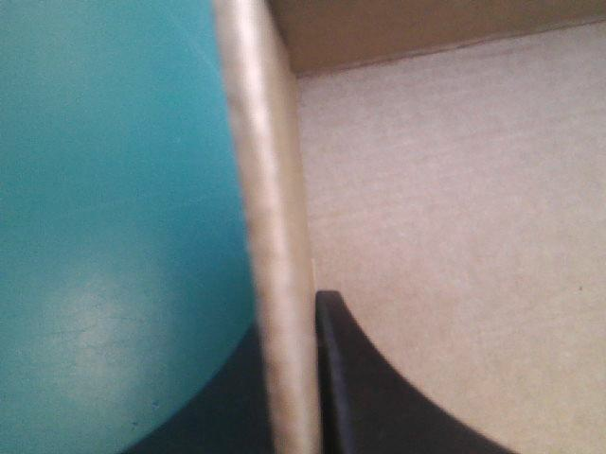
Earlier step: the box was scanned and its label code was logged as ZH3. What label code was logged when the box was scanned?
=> ZH3
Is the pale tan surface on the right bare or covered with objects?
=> Mostly bare
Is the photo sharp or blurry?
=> The photo is soft and blurry, especially along the tan edge closest to the camera.
distance camera the spot at 98,150
Measure in m.
=> 0.236 m
which one is more distant the teal-green table near 104,189 or the spot at 334,402
=> the teal-green table near 104,189
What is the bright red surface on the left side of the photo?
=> It's teal, not red
How far does the spot at 121,157 lie from the point of view of this shot, in m?
=> 0.236 m
